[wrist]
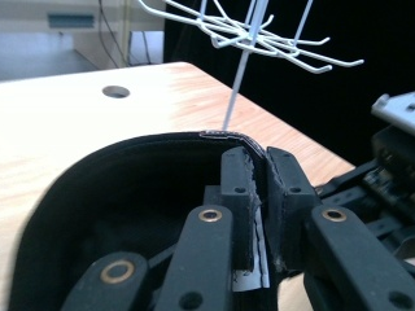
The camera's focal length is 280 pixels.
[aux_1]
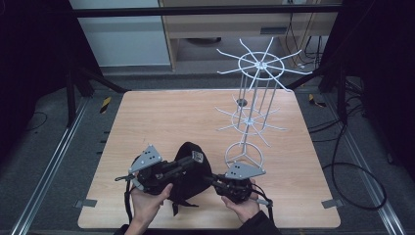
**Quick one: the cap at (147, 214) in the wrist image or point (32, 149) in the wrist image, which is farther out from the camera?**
point (32, 149) in the wrist image

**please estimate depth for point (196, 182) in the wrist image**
6.7 in

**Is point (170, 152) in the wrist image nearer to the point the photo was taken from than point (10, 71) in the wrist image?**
yes

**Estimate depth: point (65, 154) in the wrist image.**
14.8 in

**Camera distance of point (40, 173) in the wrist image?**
13.5 in

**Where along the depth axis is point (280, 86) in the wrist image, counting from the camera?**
45.5 in

